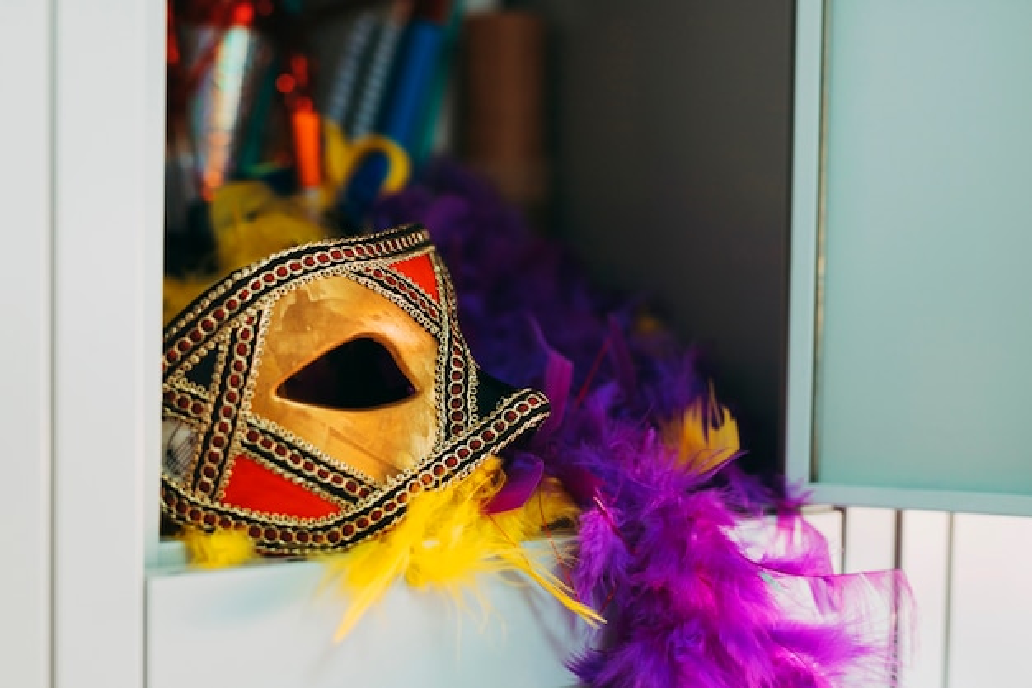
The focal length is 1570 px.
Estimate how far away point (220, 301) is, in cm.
62.1
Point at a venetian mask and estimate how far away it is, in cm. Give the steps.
Position in the image: (327, 395)
Edges: (162, 467), (462, 339)
Size in the image = sqrt((462 - 162)^2 + (467 - 339)^2) = 326 px
Physical size ≈ 13.0 cm
Distance = focal length * physical size / size in the image = 1570 * 13.0 / 326 = 62.6 cm
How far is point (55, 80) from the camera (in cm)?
56.4
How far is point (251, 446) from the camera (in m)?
0.61
